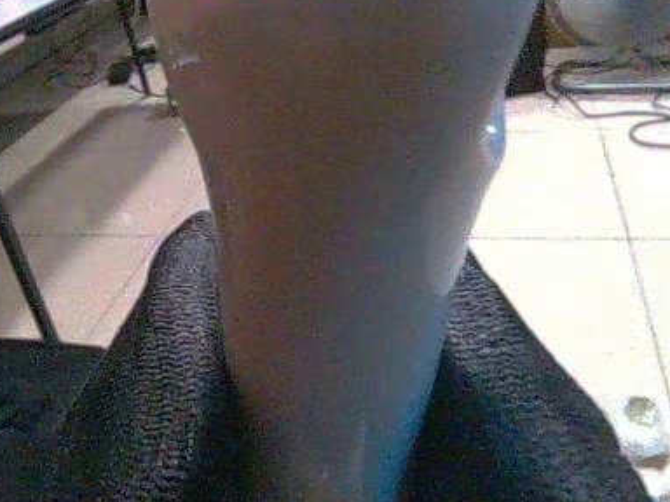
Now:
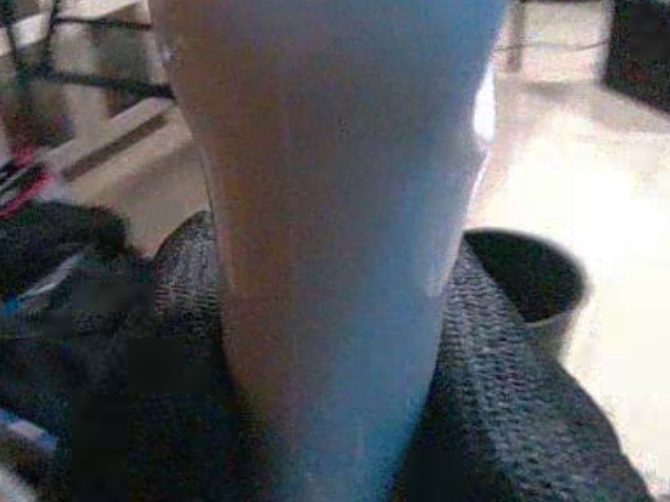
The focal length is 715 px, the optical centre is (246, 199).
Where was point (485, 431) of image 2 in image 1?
on the gripper
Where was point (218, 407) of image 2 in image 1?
on the gripper
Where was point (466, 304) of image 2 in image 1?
on the gripper
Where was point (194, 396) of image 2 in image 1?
on the gripper
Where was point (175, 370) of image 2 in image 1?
on the gripper
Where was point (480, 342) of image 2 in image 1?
on the gripper
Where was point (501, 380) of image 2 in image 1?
on the gripper
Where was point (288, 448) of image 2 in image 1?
on the gripper
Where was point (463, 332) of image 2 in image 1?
on the gripper
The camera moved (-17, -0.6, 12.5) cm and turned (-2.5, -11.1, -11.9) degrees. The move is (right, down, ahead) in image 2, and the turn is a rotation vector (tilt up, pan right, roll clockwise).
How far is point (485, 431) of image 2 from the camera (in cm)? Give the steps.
In image 1: it moves with the camera, so can't triangulate
Depth by eye ≈ 5.9 cm
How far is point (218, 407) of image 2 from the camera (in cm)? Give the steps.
In image 1: it moves with the camera, so can't triangulate
Depth by eye ≈ 5.9 cm
